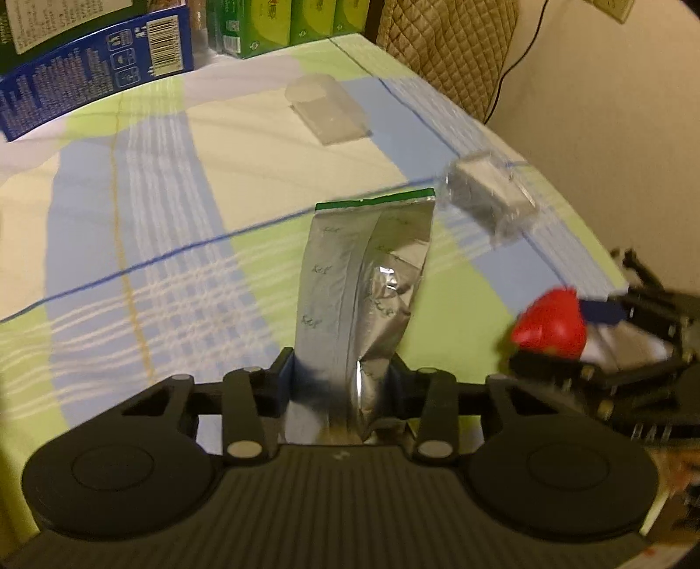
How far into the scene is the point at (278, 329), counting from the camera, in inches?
Close to 7.0 in.
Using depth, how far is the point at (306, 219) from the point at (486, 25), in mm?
My estimate is 709 mm.
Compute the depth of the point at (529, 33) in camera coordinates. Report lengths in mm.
Roughly 528 mm.
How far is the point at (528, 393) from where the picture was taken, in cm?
Close to 7.7 cm.
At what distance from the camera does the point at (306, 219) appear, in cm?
Close to 21.9 cm.
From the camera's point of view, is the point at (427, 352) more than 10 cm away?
yes
